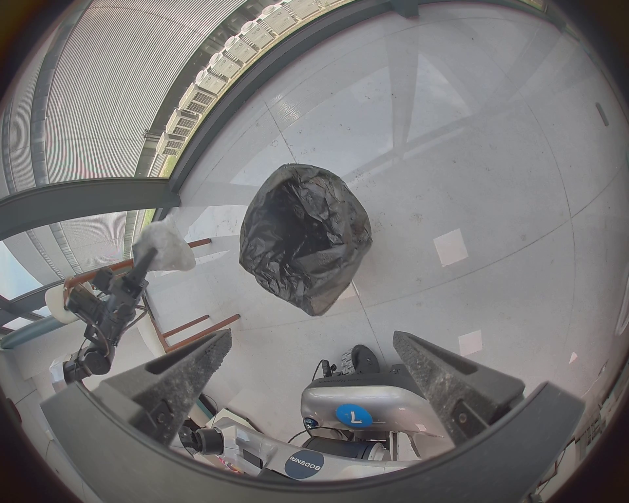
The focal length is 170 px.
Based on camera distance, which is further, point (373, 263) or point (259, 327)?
point (259, 327)

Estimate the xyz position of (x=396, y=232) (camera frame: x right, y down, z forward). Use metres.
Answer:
(0.231, -0.058, 0.441)

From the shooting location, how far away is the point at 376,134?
15.63 inches

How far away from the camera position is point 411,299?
45.8 centimetres

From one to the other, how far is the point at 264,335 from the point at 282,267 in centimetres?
60.3

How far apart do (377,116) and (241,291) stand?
865 millimetres

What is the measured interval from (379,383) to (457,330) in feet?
1.020

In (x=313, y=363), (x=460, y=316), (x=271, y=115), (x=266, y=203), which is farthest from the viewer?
(x=313, y=363)

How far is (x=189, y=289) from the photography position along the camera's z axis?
1.011 meters

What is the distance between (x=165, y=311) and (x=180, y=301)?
0.701 meters

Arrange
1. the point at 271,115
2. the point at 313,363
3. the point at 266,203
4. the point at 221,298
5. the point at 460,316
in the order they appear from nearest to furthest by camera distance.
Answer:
1. the point at 266,203
2. the point at 460,316
3. the point at 271,115
4. the point at 313,363
5. the point at 221,298

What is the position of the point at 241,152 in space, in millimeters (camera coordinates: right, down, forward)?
(-292, -409, 590)

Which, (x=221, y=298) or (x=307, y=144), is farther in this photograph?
(x=221, y=298)

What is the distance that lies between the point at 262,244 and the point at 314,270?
0.119 meters

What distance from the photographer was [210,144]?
2.141ft

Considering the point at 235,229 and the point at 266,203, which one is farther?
the point at 235,229

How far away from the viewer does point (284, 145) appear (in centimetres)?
51.1

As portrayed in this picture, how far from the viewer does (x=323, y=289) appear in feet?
0.943

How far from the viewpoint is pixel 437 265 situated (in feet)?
1.340

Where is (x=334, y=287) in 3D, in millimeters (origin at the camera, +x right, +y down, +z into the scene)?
(36, 58, 289)

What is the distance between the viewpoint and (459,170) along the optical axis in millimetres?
330

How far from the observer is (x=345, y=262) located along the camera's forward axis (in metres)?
0.266

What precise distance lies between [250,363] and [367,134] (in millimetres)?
1248
